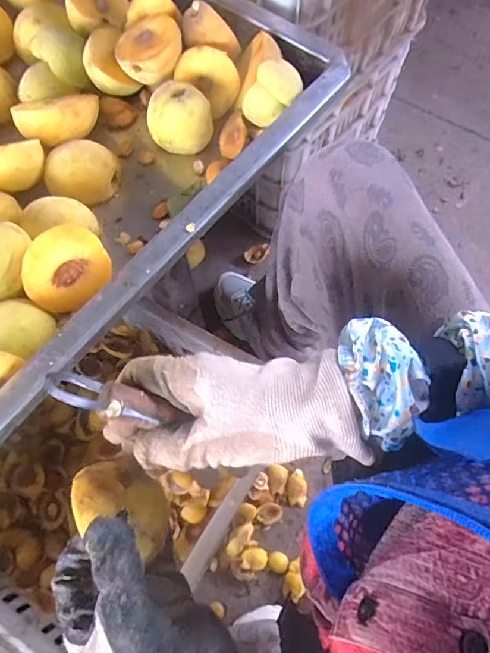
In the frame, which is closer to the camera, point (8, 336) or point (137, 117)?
point (8, 336)

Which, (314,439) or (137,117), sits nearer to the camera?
(314,439)

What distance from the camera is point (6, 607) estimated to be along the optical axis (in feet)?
1.532

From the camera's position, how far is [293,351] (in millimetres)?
668

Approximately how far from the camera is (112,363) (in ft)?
2.003

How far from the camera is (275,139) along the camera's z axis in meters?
0.400

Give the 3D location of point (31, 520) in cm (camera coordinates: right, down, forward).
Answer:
(-25.4, 23.2, 54.6)

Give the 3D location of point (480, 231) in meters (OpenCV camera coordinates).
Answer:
(0.465, -0.188, 0.902)

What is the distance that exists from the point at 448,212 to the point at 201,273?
507 millimetres

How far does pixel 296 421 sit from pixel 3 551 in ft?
1.461

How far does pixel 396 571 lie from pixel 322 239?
24.6 cm

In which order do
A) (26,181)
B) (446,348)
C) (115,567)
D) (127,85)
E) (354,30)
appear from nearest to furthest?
(115,567), (446,348), (26,181), (127,85), (354,30)

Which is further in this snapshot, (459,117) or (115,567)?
(459,117)

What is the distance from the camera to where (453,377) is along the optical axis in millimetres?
261

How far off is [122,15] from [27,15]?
101 millimetres

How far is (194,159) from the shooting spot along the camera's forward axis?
463 millimetres

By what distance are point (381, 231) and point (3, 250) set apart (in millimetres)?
293

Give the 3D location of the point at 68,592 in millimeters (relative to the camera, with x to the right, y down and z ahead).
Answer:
(-106, 159, 273)

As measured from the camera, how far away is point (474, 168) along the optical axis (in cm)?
95.3

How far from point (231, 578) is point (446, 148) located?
3.034ft

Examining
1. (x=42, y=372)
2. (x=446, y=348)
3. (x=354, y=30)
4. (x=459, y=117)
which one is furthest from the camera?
(x=459, y=117)

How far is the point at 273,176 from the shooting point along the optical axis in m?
0.732

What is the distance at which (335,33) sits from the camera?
549mm
